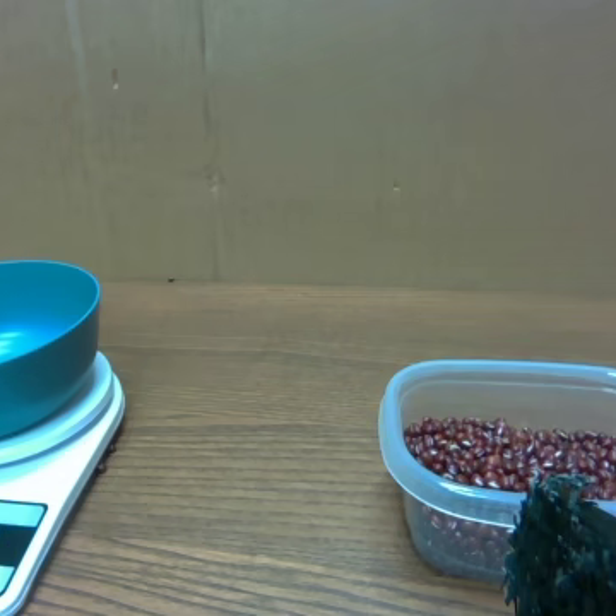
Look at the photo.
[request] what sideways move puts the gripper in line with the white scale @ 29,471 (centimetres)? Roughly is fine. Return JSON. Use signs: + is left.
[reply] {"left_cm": 14}
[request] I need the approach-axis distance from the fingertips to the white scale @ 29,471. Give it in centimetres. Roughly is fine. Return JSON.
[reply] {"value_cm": 19}
